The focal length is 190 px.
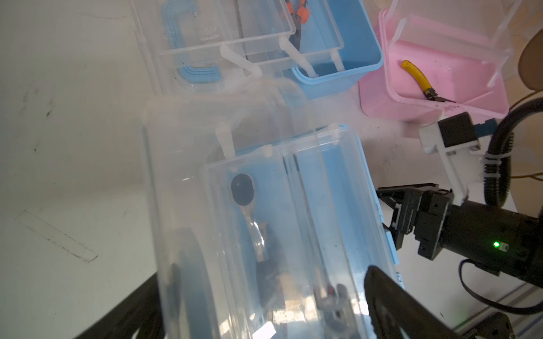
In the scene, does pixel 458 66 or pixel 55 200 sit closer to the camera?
pixel 55 200

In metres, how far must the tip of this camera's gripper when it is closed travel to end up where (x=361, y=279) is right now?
0.155

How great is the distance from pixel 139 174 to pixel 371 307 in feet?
0.896

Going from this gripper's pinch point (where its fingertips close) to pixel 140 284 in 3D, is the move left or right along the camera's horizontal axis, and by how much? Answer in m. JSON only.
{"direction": "left", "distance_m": 0.156}

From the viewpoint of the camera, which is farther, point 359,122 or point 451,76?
point 451,76

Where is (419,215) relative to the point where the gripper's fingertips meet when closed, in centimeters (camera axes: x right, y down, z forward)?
(15.8, -0.4, 10.7)

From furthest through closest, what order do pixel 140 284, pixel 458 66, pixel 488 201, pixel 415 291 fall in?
pixel 458 66 → pixel 415 291 → pixel 140 284 → pixel 488 201

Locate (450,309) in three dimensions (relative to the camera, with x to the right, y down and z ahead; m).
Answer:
(0.314, 0.231, 0.331)

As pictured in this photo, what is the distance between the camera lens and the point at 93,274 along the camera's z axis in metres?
0.216

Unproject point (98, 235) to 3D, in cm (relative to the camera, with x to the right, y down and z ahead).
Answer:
(-20.4, 7.4, 22.4)

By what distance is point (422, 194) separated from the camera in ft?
0.657

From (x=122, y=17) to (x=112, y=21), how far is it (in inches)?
0.60

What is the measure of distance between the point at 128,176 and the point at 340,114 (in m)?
0.339

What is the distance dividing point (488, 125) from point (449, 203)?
0.269 ft

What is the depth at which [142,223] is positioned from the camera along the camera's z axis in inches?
9.31

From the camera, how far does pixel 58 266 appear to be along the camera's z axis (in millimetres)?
210

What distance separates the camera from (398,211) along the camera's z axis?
0.214m

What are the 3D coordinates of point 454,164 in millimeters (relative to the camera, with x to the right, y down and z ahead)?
(199, -4, 205)

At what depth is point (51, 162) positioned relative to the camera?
0.225 meters

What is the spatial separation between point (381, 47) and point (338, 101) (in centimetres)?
9.3

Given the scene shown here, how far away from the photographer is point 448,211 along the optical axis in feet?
0.647

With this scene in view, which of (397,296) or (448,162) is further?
(448,162)

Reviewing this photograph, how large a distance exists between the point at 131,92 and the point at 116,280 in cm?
22.4

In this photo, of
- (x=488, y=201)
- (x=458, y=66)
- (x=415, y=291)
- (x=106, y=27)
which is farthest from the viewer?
(x=458, y=66)

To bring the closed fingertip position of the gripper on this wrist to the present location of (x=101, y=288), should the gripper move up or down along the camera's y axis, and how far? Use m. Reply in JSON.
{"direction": "down", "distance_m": 0.078}

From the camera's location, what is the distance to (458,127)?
7.90 inches

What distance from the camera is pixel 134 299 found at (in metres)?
0.071
